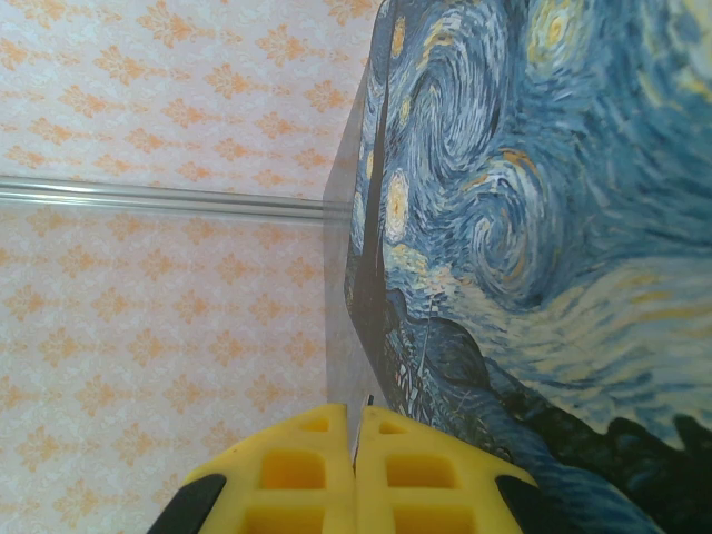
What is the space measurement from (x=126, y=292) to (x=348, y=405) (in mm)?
440

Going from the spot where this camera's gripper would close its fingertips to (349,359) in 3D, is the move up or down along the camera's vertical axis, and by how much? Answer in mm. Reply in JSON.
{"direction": "down", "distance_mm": 80}

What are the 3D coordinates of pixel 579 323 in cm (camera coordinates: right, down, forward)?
(3.0, 0.8, 6.0)

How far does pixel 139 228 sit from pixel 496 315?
797 mm

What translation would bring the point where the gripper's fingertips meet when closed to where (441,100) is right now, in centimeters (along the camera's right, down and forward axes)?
(1.9, -7.4, 1.1)

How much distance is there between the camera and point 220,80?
544 mm

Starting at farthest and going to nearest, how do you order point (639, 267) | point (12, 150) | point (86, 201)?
point (86, 201) > point (12, 150) > point (639, 267)

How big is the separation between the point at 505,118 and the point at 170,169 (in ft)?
2.415

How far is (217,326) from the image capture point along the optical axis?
0.730 meters

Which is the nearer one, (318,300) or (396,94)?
(396,94)

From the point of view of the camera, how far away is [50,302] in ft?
2.238

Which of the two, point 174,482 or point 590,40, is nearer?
point 590,40

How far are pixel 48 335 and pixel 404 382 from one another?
73.7 centimetres

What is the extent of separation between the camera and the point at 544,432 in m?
0.066

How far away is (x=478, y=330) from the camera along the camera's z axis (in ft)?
0.280

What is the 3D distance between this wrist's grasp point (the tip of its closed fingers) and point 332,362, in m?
0.545

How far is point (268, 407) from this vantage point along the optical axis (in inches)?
27.59

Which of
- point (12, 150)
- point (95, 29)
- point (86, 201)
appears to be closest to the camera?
point (95, 29)

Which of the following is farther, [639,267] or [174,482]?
[174,482]

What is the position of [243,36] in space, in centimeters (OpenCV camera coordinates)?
(-13.1, -25.4, 48.3)

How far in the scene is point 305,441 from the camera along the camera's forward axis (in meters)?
0.074

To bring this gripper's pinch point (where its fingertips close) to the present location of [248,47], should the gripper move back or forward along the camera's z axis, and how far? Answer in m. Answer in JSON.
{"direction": "forward", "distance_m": 0.404}

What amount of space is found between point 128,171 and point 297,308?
1.195 ft

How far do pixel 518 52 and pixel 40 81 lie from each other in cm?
65.1

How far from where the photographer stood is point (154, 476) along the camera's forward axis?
24.77 inches

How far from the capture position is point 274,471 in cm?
7.1

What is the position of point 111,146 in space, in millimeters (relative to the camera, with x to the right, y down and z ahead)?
(-378, -178, 656)
